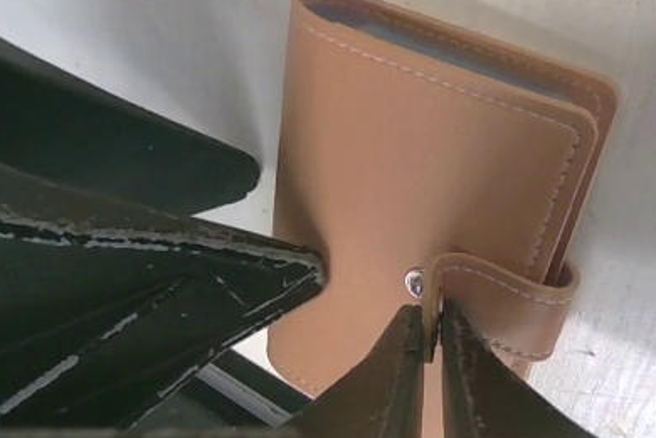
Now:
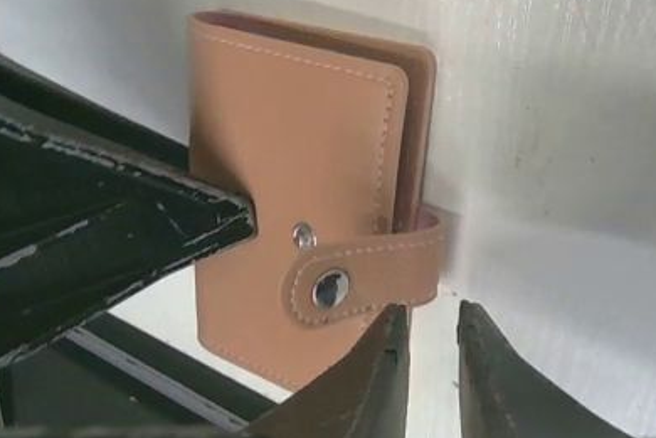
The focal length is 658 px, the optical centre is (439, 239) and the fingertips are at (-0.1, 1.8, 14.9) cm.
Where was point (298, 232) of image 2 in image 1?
[412, 278]
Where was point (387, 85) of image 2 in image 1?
[572, 133]
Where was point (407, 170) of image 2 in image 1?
[568, 226]
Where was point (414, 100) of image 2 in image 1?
[596, 148]
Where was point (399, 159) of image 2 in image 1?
[568, 216]
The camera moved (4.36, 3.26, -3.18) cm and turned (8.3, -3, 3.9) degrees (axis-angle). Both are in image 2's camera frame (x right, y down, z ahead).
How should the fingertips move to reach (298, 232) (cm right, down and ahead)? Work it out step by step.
Match in image 1: (412, 278)
Lens distortion: small
With the camera's turn undone = (412, 278) rotated by (-8.3, 3, -3.9) degrees = (452, 376)
Disparity in x = 452 - 298 = 154 px
Pixels from centre = 452 - 439 = 13 px
Depth = (focal length × move right - pixels from centre × move ahead) / disparity = (658 × 4.36 - 13 × (-3.18)) / 154 = (2868.88 - (-41.34)) / 154 = 2910.22 / 154 = 18.9 cm
Right of the camera = (x - centre x) × depth / focal length = (298 - 439) × 18.9 / 658 = -4.0 cm
Down from the camera = (y - centre y) × depth / focal length = (232 - 239) × 18.9 / 658 = -0.2 cm
Offset = (right, down, depth) - fingertips = (-4.0, -0.2, 18.9) - (-0.1, 1.8, 14.9) = (-3.9, -2.0, 4.0) cm
Would the fingertips close on that exact spot? no
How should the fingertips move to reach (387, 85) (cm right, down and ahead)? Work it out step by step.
Match in image 1: (572, 133)
Lens distortion: small
With the camera's turn undone = (572, 133) rotated by (-8.3, 3, -3.9) degrees = (602, 219)
Disparity in x = 602 - 387 = 215 px
Pixels from centre = 602 - 439 = 163 px
Depth = (focal length × move right - pixels from centre × move ahead) / disparity = (658 × 4.36 - 163 × (-3.18)) / 215 = (2868.88 - (-518.34)) / 215 = 3387.22 / 215 = 15.8 cm
Right of the camera = (x - centre x) × depth / focal length = (387 - 439) × 15.8 / 658 = -1.2 cm
Down from the camera = (y - centre y) × depth / focal length = (85 - 239) × 15.8 / 658 = -3.7 cm
Offset = (right, down, depth) - fingertips = (-1.2, -3.7, 15.8) - (-0.1, 1.8, 14.9) = (-1.1, -5.5, 0.9) cm
Would the fingertips close on that exact spot? no
